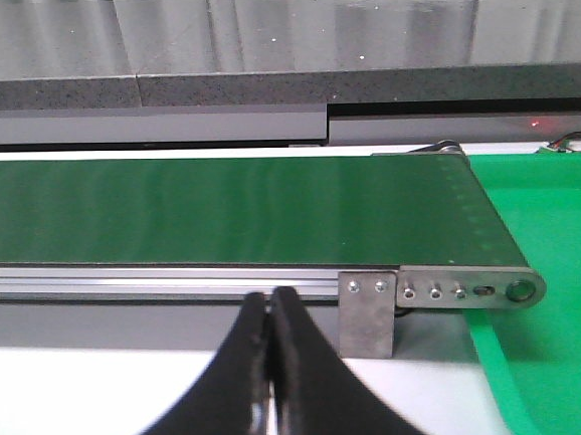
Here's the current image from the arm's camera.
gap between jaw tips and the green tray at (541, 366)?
259 mm
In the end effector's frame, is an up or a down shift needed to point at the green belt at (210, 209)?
down
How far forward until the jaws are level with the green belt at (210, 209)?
231 mm
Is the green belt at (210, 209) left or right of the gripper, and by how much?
45 mm left
